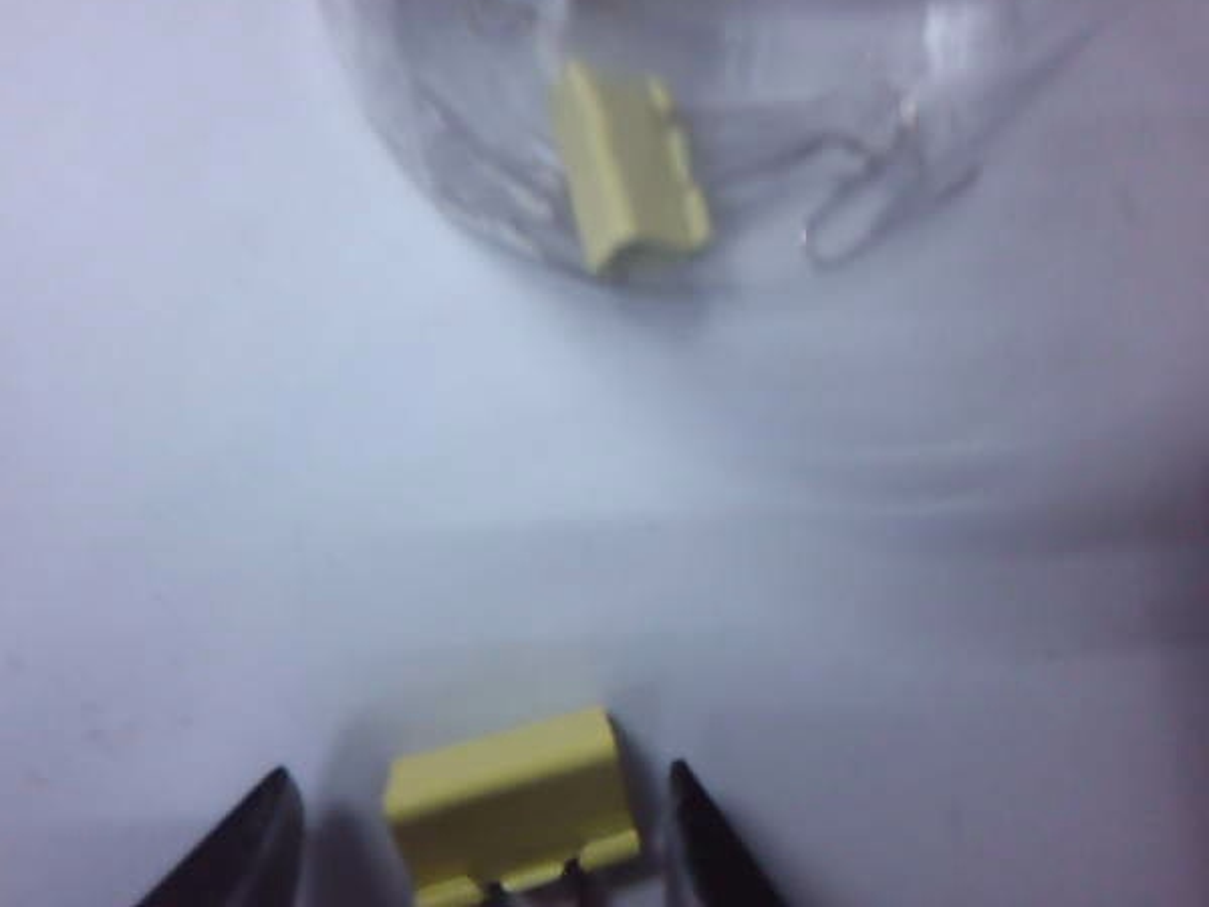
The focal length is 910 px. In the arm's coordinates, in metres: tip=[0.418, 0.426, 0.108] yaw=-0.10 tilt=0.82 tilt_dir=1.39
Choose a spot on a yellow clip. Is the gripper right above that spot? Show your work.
Yellow clip: at (637, 200)
Going straight down, the gripper lands at: (490, 772)
Gap right in the image ≈ 0.015 m
Gap up in the image ≈ 0.069 m
Image right, in the arm's axes = (cos(yaw), sin(yaw)) = (cos(-0.10), sin(-0.10)) = (0.995, -0.100)
Image up, in the arm's axes = (-sin(yaw), cos(yaw)) = (0.100, 0.995)
Move = gap right · image right + gap up · image up = 0.015 · (0.995, -0.100) + 0.069 · (0.100, 0.995) = (0.022, 0.067) m
New position = tip + move = (0.418, 0.426) + (0.022, 0.067) = (0.440, 0.493) m
Distance to move = √(0.022² + 0.067²) = 0.071 m
Lined up (within 0.02 m)? 0.071 ≥ 0.02, so no
